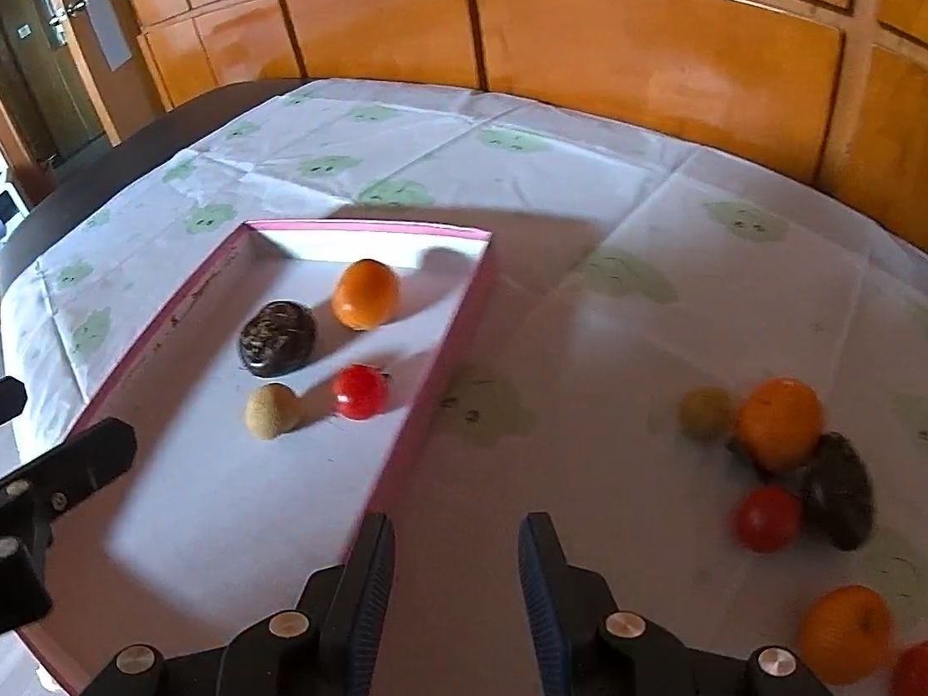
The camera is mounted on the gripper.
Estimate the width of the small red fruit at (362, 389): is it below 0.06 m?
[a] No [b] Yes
b
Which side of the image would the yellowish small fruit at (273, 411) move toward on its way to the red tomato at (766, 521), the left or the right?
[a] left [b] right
b
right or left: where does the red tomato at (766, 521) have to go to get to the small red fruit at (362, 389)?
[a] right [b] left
b
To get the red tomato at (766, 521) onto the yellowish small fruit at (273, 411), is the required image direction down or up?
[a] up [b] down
a
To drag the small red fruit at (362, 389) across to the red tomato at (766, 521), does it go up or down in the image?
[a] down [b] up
a
